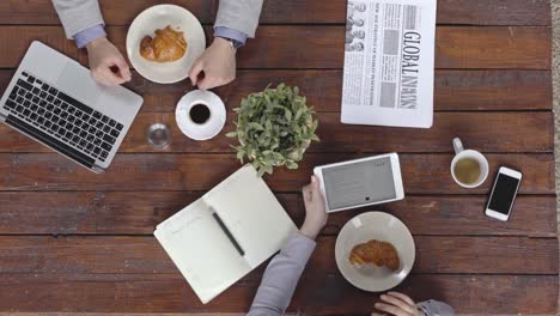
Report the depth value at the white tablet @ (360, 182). About 2095 mm.
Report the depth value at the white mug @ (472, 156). About 2099 mm.
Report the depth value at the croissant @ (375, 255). About 2084 mm.
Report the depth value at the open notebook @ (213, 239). About 2095 mm.
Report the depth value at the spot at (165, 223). About 2089 mm.
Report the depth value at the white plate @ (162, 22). About 2123 mm.
